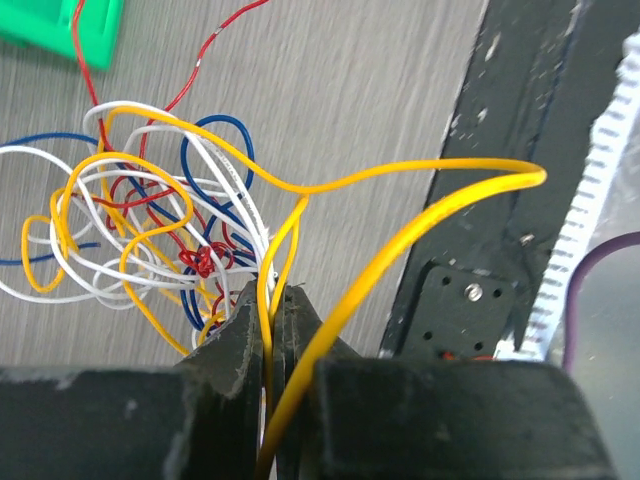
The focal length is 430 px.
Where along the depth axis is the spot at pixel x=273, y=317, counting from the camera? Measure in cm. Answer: approx. 11.1cm
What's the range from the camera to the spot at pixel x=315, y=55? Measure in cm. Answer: approx. 26.2cm
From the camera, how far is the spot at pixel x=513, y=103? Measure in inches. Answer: approx. 11.6in
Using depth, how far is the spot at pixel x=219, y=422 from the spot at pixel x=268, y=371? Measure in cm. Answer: approx. 4.3cm
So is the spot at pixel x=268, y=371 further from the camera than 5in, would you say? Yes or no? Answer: no
